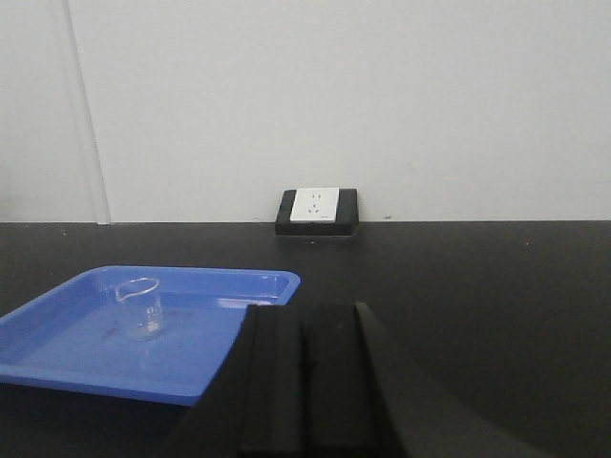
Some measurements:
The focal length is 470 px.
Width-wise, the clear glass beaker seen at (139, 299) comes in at 0.044 m.
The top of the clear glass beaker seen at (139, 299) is 0.060 m above the work surface.
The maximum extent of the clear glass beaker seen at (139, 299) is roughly 0.070 m.
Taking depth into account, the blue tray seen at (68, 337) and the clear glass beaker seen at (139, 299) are 0.120 m apart.
